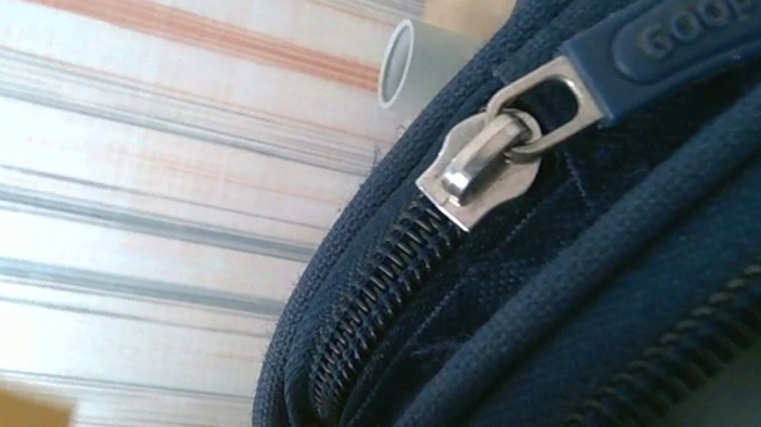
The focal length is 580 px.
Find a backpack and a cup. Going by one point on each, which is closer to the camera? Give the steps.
Backpack: at (615, 201), depth ≈ 6.1 cm
Cup: at (426, 55), depth ≈ 45.2 cm
Depths: 6.1 < 45.2
Answer: backpack
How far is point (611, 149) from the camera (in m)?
0.063
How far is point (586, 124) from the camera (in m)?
0.063
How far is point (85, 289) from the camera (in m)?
0.635
